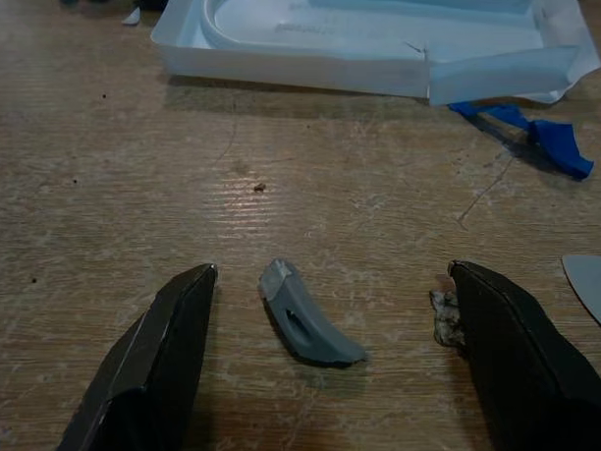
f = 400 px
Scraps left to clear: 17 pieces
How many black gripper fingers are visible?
There are two black gripper fingers visible.
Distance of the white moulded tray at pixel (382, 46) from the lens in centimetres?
16.4 cm
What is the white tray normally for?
Holding or sorting small items
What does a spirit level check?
A spirit level checks whether a surface is truly horizontal or vertical.
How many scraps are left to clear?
There are 17 pieces left to clear.
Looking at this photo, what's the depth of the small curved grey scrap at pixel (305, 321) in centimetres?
9.6 cm
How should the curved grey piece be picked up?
Close the gripper gently across its narrow sides, then lift it straight up.
